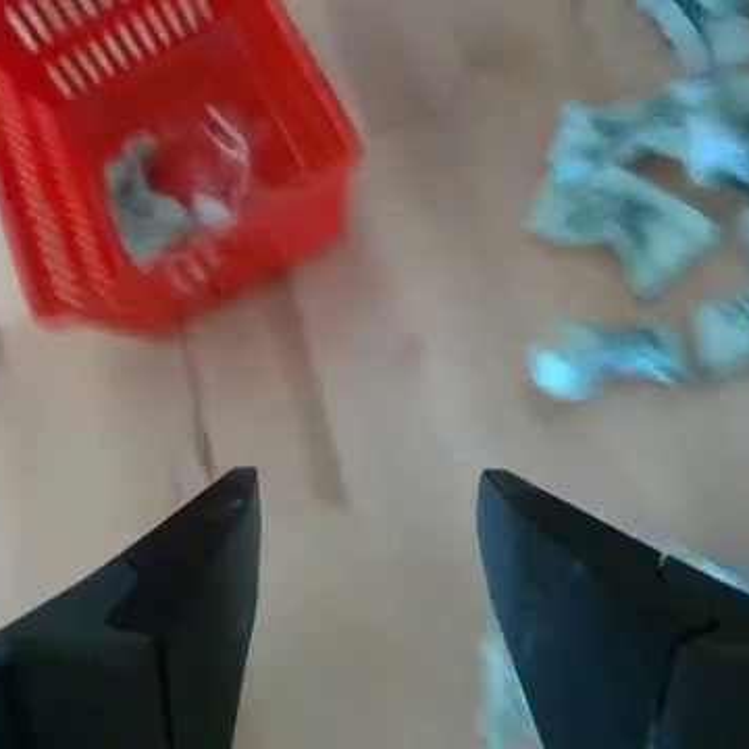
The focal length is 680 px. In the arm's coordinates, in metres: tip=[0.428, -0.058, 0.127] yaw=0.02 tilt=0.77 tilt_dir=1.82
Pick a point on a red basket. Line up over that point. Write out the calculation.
Red basket: at (88, 71)
Going straight down, the gripper lands at: (422, 580)
Offset right in the picture ≈ -0.127 m
Offset up in the picture ≈ 0.212 m
Picture right, in the arm's axes = (cos(yaw), sin(yaw)) = (cos(0.02), sin(0.02)) = (1.000, 0.020)
Picture up, in the arm's axes = (-sin(yaw), cos(yaw)) = (-0.020, 1.000)
Move = offset right × picture right + offset up × picture up = -0.127 × (1.000, 0.020) + 0.212 × (-0.020, 1.000) = (-0.131, 0.209) m
Target = tip + move = (0.428, -0.058) + (-0.131, 0.209) = (0.297, 0.151) m
Length of the move = √((-0.131)² + 0.209²) = 0.247 m
Lined up before moving (within 0.02 m)? 0.247 ≥ 0.02, so no
